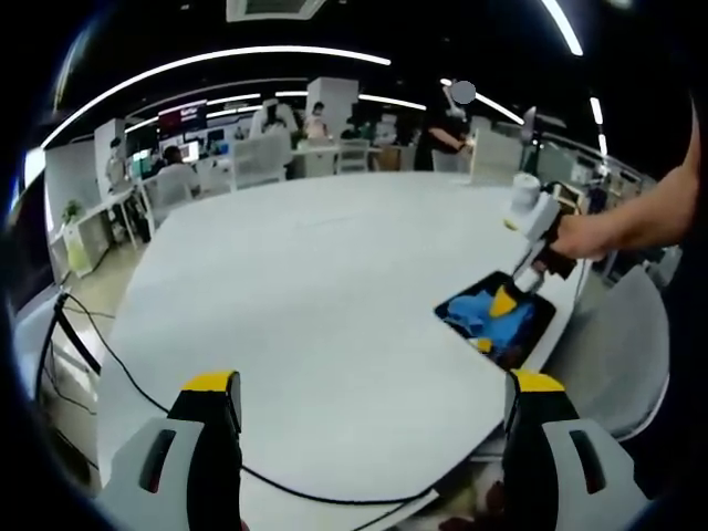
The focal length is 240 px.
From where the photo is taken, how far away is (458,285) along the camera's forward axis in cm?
40.5

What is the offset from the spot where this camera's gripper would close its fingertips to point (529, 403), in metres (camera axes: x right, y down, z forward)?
(0.068, 0.003, -0.058)

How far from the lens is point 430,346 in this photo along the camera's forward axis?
290mm

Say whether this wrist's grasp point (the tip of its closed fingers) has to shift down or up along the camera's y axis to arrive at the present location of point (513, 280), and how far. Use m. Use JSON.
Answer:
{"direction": "up", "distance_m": 0.035}

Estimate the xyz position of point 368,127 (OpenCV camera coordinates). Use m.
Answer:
(0.052, -2.576, 3.719)

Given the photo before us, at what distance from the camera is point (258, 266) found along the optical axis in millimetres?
440

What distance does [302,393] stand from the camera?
22.8 centimetres

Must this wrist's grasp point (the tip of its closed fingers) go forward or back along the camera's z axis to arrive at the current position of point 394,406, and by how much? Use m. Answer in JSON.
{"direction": "forward", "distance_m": 0.096}

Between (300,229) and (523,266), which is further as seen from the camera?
(300,229)

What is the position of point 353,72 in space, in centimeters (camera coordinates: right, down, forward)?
(-22.8, -356.2, 313.4)

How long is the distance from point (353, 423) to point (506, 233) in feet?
2.294

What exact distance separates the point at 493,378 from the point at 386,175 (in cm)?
128.5

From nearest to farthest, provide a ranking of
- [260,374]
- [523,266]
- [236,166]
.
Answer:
[260,374], [523,266], [236,166]

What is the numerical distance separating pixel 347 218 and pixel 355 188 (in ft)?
1.248

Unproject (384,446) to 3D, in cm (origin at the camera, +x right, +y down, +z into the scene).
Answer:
(1.8, 17.1, 18.1)

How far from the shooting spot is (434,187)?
1118mm

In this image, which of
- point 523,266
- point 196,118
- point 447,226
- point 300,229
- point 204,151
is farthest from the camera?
point 204,151

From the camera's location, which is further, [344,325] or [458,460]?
[344,325]

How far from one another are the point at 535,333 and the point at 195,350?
0.514m

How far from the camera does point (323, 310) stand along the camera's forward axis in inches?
13.51

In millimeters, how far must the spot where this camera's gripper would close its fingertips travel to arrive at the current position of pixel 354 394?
138

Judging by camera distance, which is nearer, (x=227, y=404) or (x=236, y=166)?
(x=227, y=404)

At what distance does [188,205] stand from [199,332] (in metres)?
0.934

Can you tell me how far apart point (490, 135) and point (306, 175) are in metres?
2.292

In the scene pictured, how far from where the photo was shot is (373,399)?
0.743 ft

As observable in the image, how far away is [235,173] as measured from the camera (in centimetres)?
161.6

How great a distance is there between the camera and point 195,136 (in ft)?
6.494
